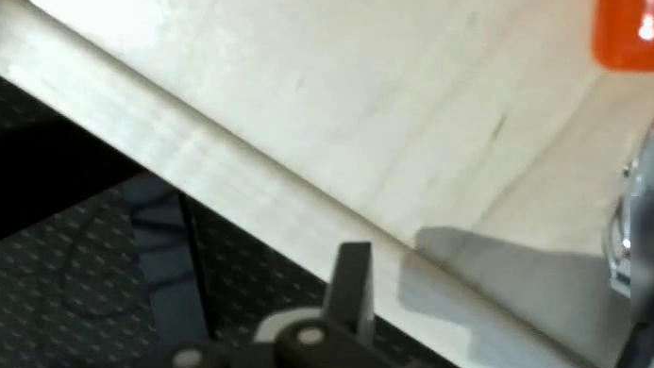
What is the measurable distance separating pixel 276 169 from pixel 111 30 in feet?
0.163

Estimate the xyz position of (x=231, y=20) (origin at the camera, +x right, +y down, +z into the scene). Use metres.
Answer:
(-0.022, -0.038, 0.168)

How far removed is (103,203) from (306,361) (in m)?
0.890

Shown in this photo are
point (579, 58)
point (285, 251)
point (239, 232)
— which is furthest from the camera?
point (239, 232)

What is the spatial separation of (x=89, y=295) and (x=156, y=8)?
0.891 meters

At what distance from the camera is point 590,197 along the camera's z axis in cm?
16.3

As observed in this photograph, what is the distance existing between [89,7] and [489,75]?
9.5cm

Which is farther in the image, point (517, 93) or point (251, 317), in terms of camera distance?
point (251, 317)

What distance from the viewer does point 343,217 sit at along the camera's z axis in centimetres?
17.3

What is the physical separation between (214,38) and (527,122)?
7.7 cm

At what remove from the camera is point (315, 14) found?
164 millimetres

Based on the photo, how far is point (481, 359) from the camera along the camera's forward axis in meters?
0.176

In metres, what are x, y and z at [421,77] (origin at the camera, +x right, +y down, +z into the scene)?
(0.022, -0.025, 0.163)

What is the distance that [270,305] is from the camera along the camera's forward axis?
0.951m

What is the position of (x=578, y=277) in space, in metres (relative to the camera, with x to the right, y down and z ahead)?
(0.064, 0.024, 0.168)

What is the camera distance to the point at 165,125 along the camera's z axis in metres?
0.175

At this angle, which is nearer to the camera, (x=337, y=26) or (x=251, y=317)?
(x=337, y=26)

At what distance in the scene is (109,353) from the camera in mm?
1015

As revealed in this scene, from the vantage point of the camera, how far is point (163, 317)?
935mm

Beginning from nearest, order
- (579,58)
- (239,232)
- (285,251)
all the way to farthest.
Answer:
(579,58) → (285,251) → (239,232)

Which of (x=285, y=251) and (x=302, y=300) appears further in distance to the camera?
(x=302, y=300)

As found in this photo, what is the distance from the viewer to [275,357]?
114 mm

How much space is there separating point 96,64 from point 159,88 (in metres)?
0.015
